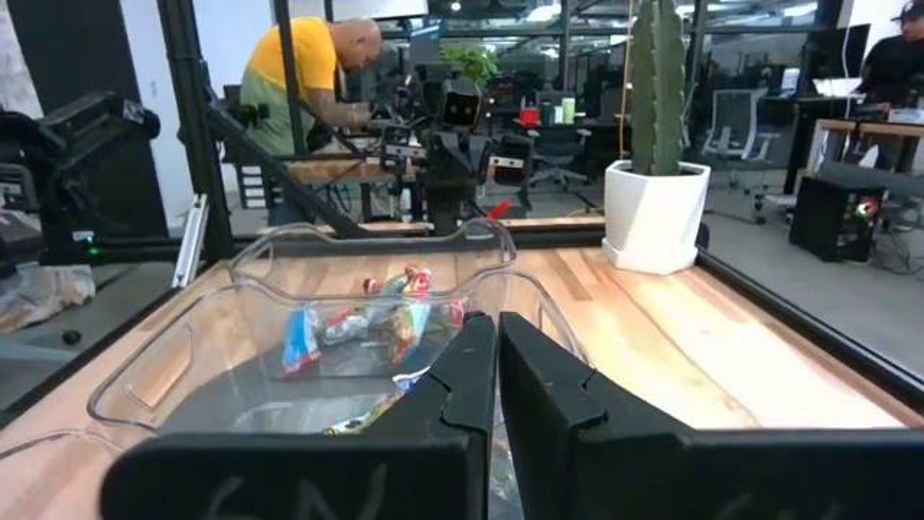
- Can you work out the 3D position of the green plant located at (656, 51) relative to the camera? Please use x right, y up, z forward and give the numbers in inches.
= (9.8, 10.2, 23.2)
